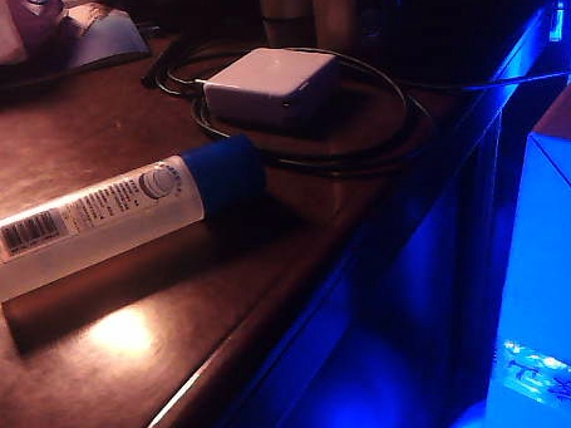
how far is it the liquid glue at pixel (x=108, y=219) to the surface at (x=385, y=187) 0.159 meters
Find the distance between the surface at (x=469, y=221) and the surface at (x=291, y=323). 0.652 meters
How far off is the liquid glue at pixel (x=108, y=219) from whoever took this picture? 0.300 meters
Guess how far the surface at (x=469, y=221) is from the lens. 0.860 meters
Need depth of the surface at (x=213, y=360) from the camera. 0.247 meters
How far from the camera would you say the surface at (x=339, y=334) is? 0.316 meters
